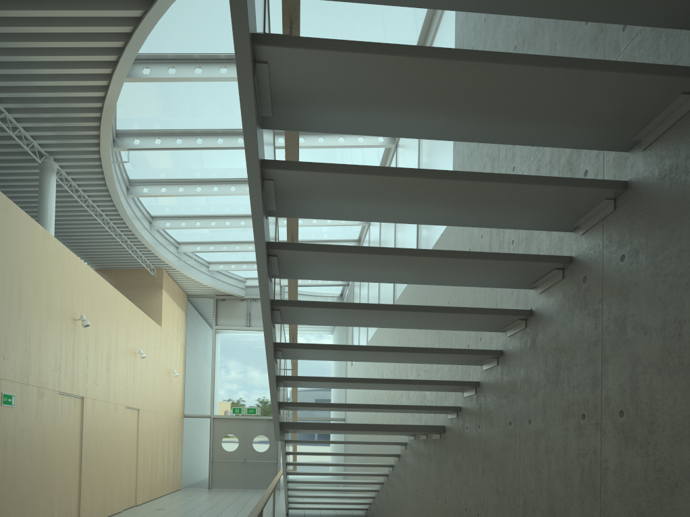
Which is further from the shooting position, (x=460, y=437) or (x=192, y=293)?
(x=192, y=293)

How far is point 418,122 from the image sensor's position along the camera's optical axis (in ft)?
8.03

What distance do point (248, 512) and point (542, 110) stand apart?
10.0 metres

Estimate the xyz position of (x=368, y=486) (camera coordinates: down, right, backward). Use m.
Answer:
(4.20, 0.45, -10.21)

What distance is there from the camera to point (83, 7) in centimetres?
612

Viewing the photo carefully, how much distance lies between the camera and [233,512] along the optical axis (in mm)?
10344

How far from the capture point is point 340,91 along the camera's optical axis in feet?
7.47

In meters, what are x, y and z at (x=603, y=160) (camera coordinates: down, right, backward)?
(-0.42, 1.17, -2.82)

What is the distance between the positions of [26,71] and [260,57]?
5826mm

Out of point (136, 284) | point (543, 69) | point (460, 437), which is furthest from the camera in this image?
point (136, 284)

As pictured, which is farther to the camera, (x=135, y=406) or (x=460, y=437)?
(x=135, y=406)

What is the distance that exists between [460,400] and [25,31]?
17.7 feet

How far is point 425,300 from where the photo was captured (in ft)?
21.0

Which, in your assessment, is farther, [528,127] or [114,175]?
[114,175]

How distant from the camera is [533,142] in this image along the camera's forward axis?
101 inches

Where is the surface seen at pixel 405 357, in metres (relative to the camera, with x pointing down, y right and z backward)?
(0.66, 0.42, -3.95)

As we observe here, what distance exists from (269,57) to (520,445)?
96.9 inches

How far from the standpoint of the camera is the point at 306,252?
2916mm

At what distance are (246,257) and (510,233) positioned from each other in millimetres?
12097

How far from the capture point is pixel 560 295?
3057 millimetres

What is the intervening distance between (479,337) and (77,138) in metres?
6.36

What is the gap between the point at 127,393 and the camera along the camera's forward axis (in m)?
10.9

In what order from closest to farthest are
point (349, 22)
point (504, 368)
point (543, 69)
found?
point (543, 69) → point (504, 368) → point (349, 22)
